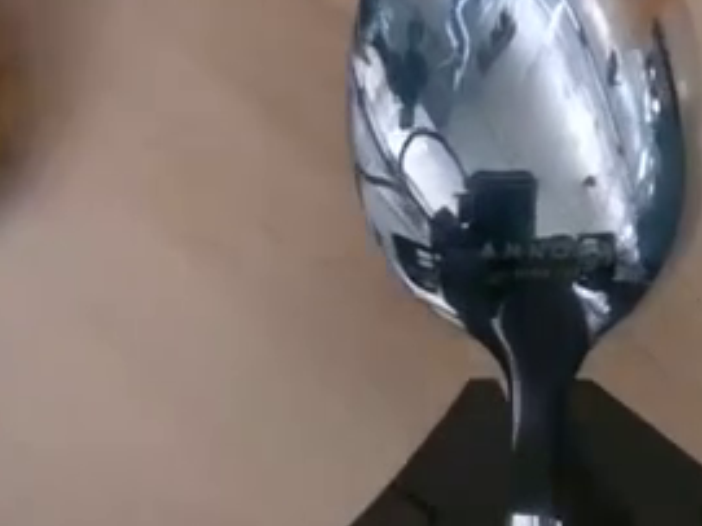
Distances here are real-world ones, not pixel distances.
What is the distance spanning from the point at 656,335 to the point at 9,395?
10.7 centimetres

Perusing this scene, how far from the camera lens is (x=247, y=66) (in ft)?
0.44

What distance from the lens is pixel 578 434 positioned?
86 mm

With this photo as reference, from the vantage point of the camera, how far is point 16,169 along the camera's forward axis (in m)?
0.15

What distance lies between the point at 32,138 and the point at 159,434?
5.2 centimetres

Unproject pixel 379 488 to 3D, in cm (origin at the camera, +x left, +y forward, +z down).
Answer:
(-0.5, 13.5, 3.6)

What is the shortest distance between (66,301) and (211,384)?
2.8cm

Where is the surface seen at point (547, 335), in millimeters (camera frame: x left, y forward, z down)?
(-23, 97, 9)

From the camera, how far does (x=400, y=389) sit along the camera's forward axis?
0.13 m

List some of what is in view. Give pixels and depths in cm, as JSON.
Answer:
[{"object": "shiny spoon", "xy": [521, 86], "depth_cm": 9.6}]

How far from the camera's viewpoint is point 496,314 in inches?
3.83

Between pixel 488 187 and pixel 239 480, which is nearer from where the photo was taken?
pixel 488 187

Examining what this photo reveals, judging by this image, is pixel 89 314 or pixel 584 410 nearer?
pixel 584 410

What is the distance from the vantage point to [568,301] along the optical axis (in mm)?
96

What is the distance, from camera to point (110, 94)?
0.14 meters

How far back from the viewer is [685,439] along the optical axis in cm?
12.1

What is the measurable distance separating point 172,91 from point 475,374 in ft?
0.21

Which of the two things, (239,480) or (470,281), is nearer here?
(470,281)
